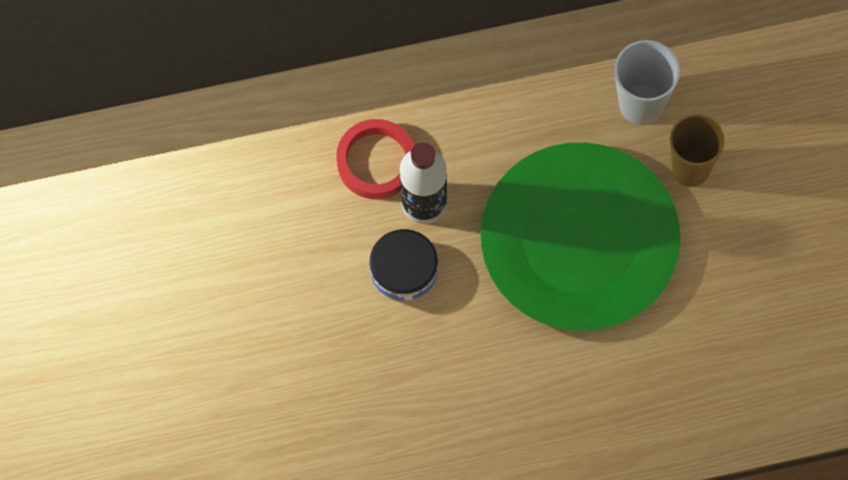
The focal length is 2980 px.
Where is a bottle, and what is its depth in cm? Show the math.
Location: (423, 184)
Endpoints: (401, 183), (446, 183)
Size in pixels = 446 - 401 = 45 px
Physical size ≈ 5.5 cm
Distance = focal length · physical size / size in pixels = 2980 · 5.5 / 45 = 364.2 cm
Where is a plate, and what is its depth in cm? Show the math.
Location: (580, 236)
Endpoints: (492, 192), (668, 280)
Size in pixels = √((668 - 492)² + (280 - 192)²) = 197 px
Physical size ≈ 24.6 cm
Distance = focal length · physical size / size in pixels = 2980 · 24.6 / 197 = 372.1 cm
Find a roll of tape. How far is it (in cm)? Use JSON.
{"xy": [352, 139], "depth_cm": 373.9}
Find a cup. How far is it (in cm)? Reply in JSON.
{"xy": [695, 148], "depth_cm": 373.3}
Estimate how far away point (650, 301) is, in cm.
367.0
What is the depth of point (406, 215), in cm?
372.4
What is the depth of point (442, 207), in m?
3.70
